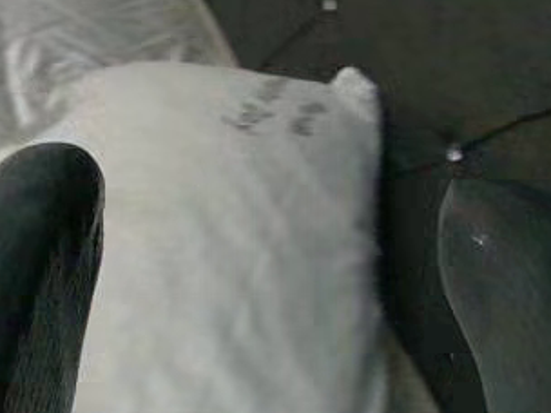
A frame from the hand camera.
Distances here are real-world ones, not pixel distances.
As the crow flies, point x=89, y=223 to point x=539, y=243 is 53 millimetres.
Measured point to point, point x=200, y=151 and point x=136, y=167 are 51 millimetres apart.
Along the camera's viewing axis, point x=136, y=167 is 486 millimetres out.
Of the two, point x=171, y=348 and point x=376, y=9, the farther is point x=376, y=9.
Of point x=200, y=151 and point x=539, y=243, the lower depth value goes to point x=539, y=243.
